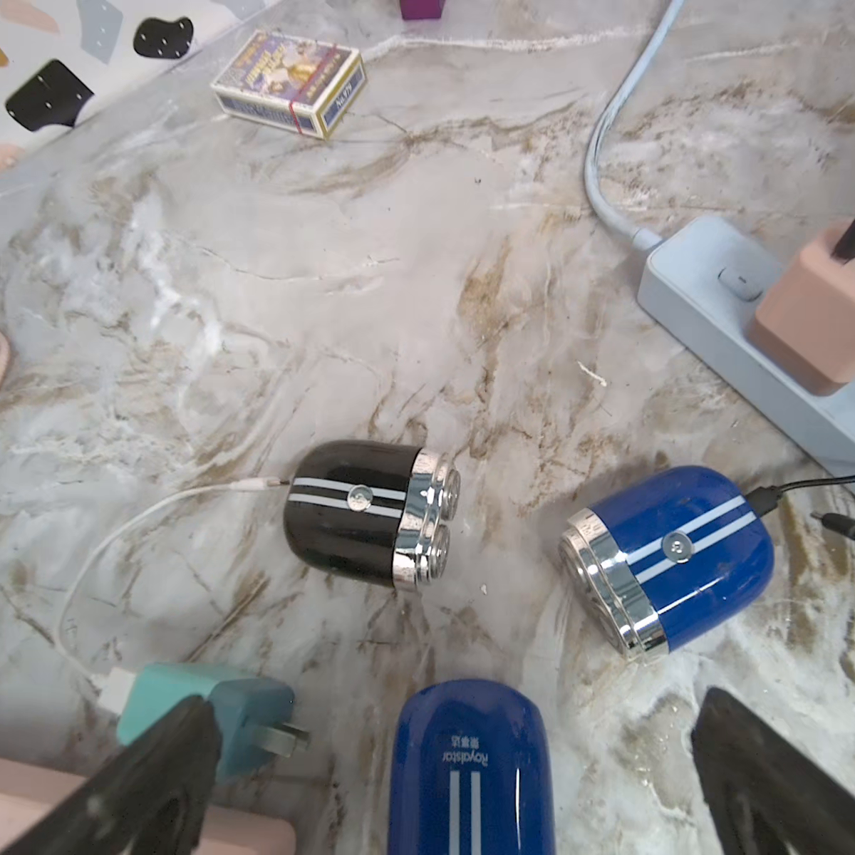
**Would the black shaver at pixel column 371, row 503 make it through a 9 cm-wide passage?
1) Yes 2) No**
1

**width check, the blue shaver at pixel column 665, row 550 vs 20 cm: is it wider
1) Yes 2) No**
2

**the depth at the black shaver at pixel column 371, row 503?
1) 40.5 cm 2) 18.7 cm 3) 8.6 cm 4) 87.7 cm**
2

